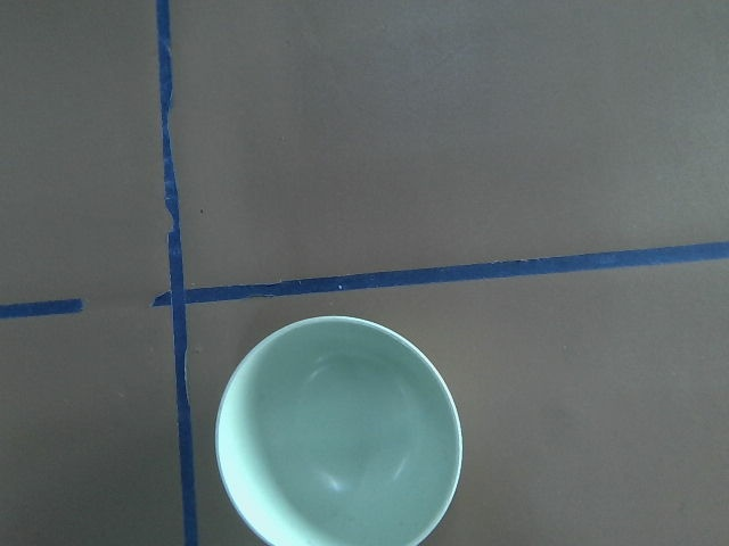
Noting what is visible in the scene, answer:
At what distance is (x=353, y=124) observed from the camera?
13.79 inches

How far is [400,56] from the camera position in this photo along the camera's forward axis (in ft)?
1.139

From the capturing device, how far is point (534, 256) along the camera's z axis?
33.1 cm

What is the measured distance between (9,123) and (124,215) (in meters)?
0.117

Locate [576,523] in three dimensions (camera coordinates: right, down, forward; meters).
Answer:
(0.129, 0.155, 0.322)

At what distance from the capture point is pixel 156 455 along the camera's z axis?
361 mm

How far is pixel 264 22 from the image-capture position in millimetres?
361

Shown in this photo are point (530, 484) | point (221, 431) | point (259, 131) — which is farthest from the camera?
point (259, 131)

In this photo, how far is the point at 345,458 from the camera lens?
33.9cm

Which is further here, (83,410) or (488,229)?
(83,410)

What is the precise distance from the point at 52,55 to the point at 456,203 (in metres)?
0.312

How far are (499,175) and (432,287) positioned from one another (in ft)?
0.272

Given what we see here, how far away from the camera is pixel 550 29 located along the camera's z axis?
1.096ft

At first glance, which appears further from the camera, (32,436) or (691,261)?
(32,436)

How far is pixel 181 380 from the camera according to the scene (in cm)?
36.1

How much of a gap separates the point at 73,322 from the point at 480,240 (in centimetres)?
28.8

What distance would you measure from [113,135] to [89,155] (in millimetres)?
23

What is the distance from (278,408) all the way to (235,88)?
0.219 meters

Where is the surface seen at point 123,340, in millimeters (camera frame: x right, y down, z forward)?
(-169, 49, 368)

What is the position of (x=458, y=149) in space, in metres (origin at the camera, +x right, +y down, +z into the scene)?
(0.060, -0.079, 0.340)

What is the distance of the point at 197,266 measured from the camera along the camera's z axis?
362mm

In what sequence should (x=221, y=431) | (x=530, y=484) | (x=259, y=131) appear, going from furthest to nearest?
1. (x=259, y=131)
2. (x=530, y=484)
3. (x=221, y=431)

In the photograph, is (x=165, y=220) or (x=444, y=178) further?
(x=165, y=220)
